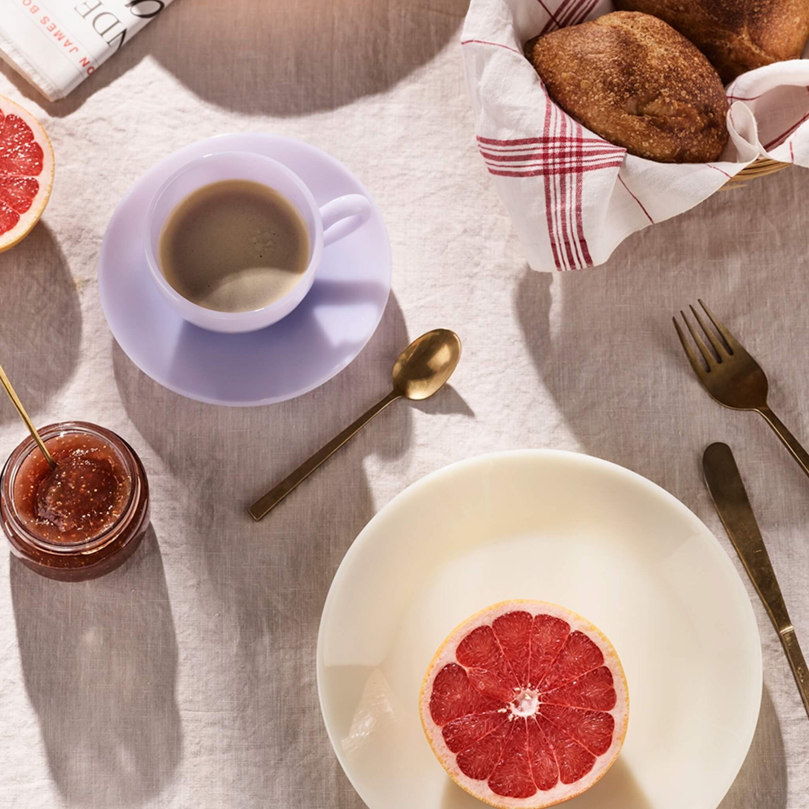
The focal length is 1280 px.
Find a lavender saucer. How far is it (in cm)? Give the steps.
Pixel: (263, 348)
Edges: (106, 317), (390, 273)
Size in pixels = √((390 - 106)² + (317 - 273)²) = 287 px
Actual size ≈ 14.0 cm
Distance = focal length · actual size / size in pixels = 1280 · 14.0 / 287 = 62.4 cm
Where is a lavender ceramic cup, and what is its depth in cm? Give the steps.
Pixel: (277, 180)
Edges: (146, 253), (369, 204)
Size in pixels = √((369 - 146)² + (253 - 204)²) = 228 px
Actual size ≈ 10.8 cm
Distance = focal length · actual size / size in pixels = 1280 · 10.8 / 228 = 60.6 cm
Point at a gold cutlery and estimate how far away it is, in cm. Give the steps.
Pixel: (406, 385)
Edges: (250, 516), (456, 336)
Size in pixels = √((456 - 250)² + (516 - 336)²) = 274 px
Actual size ≈ 13.9 cm
Distance = focal length · actual size / size in pixels = 1280 · 13.9 / 274 = 64.9 cm
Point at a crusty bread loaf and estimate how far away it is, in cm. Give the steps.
Pixel: (636, 85)
Edges: (538, 37), (726, 132)
Size in pixels = √((726 - 538)² + (132 - 37)²) = 211 px
Actual size ≈ 9.8 cm
Distance = focal length · actual size / size in pixels = 1280 · 9.8 / 211 = 59.5 cm
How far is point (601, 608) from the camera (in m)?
0.642
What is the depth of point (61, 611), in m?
0.642
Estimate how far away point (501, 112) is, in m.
0.598
